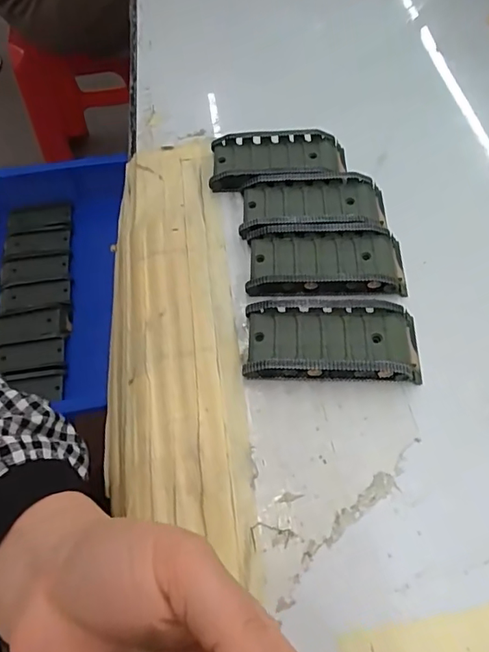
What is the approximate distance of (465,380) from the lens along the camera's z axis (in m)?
0.277

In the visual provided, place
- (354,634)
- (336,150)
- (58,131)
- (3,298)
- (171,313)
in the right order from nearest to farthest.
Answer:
(354,634)
(171,313)
(336,150)
(3,298)
(58,131)

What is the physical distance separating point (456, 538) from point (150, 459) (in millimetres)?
153

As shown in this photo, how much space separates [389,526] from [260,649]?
4.35 inches

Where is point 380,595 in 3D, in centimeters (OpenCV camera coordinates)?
(6.1, 12.1, 22.8)

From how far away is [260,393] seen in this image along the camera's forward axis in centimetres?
27.7

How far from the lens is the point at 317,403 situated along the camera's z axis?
0.272m

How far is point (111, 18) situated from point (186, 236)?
0.714 metres

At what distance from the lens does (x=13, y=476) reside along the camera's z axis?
0.780 feet

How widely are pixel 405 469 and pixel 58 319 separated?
0.503 m

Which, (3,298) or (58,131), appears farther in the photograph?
(58,131)

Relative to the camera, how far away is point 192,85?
529 mm

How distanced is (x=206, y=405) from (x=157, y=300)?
0.074m

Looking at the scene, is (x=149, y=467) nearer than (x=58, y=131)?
Yes

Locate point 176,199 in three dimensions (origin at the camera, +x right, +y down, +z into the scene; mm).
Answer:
(-48, -90, 340)

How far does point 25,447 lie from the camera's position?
24.8cm

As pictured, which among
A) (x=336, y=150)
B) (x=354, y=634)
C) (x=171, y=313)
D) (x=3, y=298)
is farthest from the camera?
(x=3, y=298)

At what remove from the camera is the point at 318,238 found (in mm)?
307

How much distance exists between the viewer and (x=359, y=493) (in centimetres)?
24.9

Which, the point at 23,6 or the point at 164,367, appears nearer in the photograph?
the point at 164,367

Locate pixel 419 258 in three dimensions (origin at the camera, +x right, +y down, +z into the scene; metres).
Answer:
(0.120, -0.047, 0.329)

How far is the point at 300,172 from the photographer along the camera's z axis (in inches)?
12.95

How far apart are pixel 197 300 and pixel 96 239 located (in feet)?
1.742
